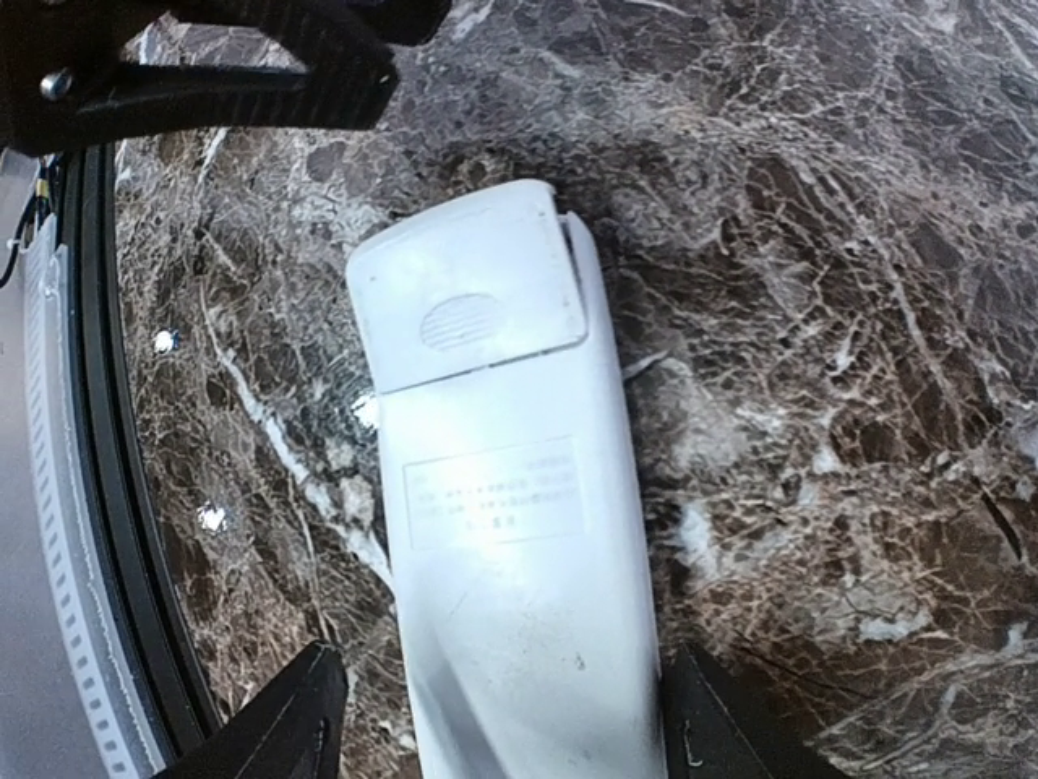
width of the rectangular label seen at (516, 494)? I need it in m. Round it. I'd say 0.02 meters.
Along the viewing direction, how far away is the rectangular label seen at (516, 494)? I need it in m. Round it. The depth is 0.10 meters.
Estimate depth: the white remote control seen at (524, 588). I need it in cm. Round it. Roughly 10 centimeters.
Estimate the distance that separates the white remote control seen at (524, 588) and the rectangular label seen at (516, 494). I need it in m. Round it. I get 0.02 meters.
